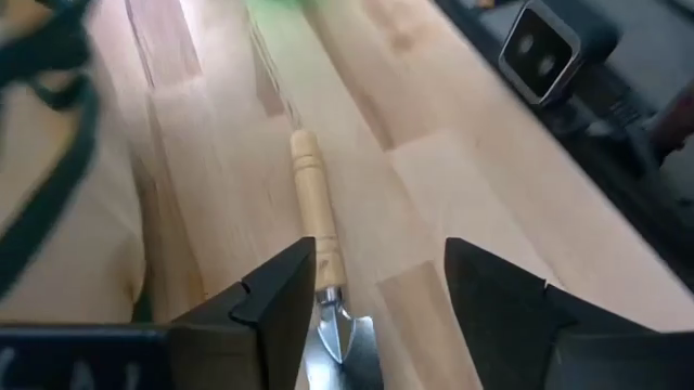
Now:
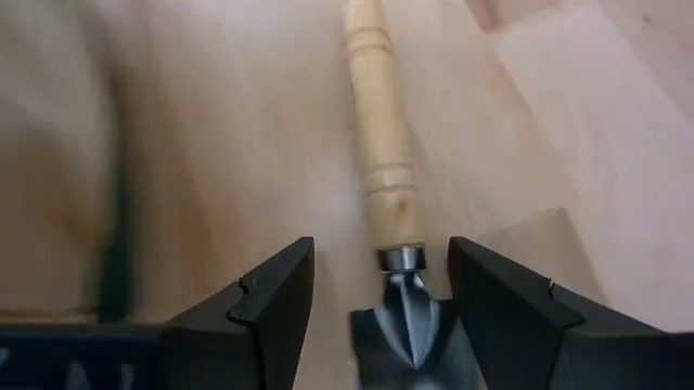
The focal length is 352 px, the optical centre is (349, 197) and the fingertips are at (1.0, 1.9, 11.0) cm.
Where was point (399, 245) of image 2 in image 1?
[325, 287]
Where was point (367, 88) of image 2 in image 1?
[307, 191]
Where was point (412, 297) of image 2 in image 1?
[339, 318]
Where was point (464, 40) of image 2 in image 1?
[371, 155]
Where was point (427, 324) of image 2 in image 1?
[349, 335]
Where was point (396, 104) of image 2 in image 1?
[325, 200]
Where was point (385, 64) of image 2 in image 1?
[317, 176]
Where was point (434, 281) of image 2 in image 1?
[353, 309]
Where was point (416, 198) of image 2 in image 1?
[338, 257]
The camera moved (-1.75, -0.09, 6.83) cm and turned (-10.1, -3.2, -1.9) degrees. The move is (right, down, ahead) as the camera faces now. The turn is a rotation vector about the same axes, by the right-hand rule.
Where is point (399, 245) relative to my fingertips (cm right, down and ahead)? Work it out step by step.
Same point in image 1: (325, 287)
Lens distortion: small
With the camera's turn undone = (325, 287) rotated by (10.1, 3.2, 1.9) degrees = (343, 222)
Shift in x = 343 - 399 = -56 px
Pixels from centre = 343 - 349 = -6 px
Depth = (focal length * move right - pixels from centre * move ahead) / shift = (352 * (-1.75) - (-6) * 6.83) / (-56) = (-616 - (-40.98)) / (-56) = -575.02 / (-56) = 10.3 cm
Right of the camera = (x - centre x) * depth / focal length = (399 - 349) * 10.3 / 352 = 1.5 cm
Down from the camera = (y - centre y) * depth / focal length = (245 - 197) * 10.3 / 352 = 1.4 cm
From the fingertips = (right, down, depth) - fingertips = (1.5, 1.4, 10.3) - (1.0, 1.9, 11.0) = (0.5, -0.5, -0.7) cm
Would the fingertips close on that exact spot? yes
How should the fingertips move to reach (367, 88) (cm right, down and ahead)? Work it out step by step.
Same point in image 1: (307, 191)
Lens distortion: small
With the camera's turn undone = (307, 191) rotated by (10.1, 3.2, 1.9) degrees = (328, 127)
Shift in x = 328 - 367 = -39 px
Pixels from centre = 328 - 349 = -21 px
Depth = (focal length * move right - pixels from centre * move ahead) / shift = (352 * (-1.75) - (-21) * 6.83) / (-39) = (-616 - (-143.43)) / (-39) = -472.57 / (-39) = 12.1 cm
Right of the camera = (x - centre x) * depth / focal length = (367 - 349) * 12.1 / 352 = 0.6 cm
Down from the camera = (y - centre y) * depth / focal length = (88 - 197) * 12.1 / 352 = -3.7 cm
From the fingertips = (right, down, depth) - fingertips = (0.6, -3.7, 12.1) - (1.0, 1.9, 11.0) = (-0.4, -5.6, 1.1) cm
Would the fingertips close on that exact spot? no
